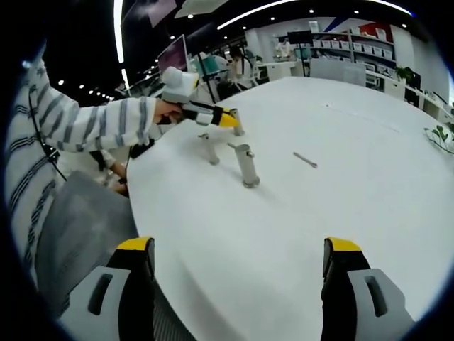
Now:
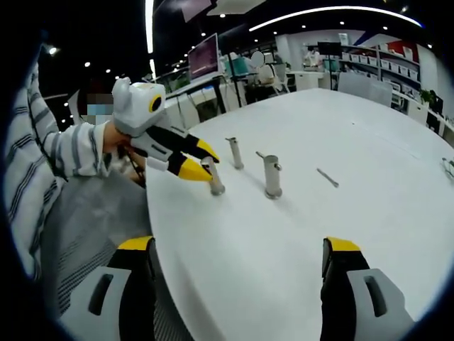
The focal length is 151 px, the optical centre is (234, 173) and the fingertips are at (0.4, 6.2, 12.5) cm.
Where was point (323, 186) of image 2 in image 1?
[300, 168]
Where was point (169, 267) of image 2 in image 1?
[164, 267]
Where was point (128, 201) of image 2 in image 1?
[116, 212]
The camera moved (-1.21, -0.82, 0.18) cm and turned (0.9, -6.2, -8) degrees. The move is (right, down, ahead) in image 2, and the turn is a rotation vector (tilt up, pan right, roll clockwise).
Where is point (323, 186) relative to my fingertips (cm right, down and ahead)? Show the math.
In image 1: (300, 168)
Lens distortion: too large to triangulate
Depth by eye ≈ 21.2 cm
Right of the camera ≈ 14.3 cm
Down from the camera ≈ 2.0 cm
From the fingertips = (right, down, depth) - fingertips = (14.3, 2.0, 21.2) - (0.4, 6.2, 12.5) = (13.9, -4.2, 8.7) cm
Between the fingers? no
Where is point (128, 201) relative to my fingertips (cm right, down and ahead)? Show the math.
In image 1: (116, 212)
Lens distortion: too large to triangulate
Depth by eye ≈ 25.0 cm
Right of the camera ≈ -21.6 cm
Down from the camera ≈ 5.7 cm
From the fingertips = (right, down, depth) - fingertips = (-21.6, 5.7, 25.0) - (0.4, 6.2, 12.5) = (-22.0, -0.5, 12.5) cm
Between the fingers? no
